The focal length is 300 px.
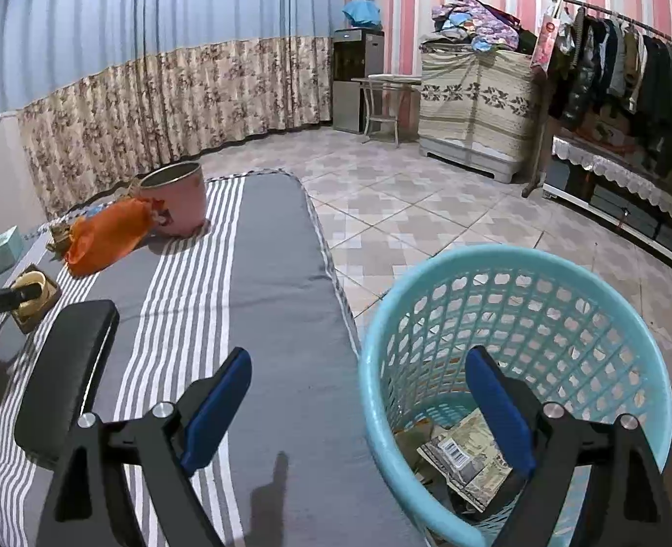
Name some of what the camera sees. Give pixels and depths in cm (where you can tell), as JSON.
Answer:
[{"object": "turquoise mesh basket", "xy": [517, 285]}, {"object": "striped cloth", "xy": [268, 247], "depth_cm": 29.1}]

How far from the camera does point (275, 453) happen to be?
0.139 meters

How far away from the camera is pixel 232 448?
13.9cm

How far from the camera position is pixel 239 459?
5.28 inches

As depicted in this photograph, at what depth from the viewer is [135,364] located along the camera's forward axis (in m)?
0.180

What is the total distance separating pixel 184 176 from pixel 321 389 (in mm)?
246

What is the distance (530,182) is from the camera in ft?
5.285

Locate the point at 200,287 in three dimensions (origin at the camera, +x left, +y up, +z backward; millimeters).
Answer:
(119, -13, -245)

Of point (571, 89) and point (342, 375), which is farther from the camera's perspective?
point (571, 89)

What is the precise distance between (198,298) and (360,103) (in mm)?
2679

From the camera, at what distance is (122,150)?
1729mm

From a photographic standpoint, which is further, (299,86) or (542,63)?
(299,86)

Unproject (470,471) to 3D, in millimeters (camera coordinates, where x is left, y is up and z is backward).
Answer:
(-127, -197, -227)

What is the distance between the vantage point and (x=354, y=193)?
1.521 metres

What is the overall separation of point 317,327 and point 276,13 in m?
2.874

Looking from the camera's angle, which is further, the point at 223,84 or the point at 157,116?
the point at 223,84

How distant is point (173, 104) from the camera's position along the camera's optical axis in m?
1.836

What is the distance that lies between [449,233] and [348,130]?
6.245 feet
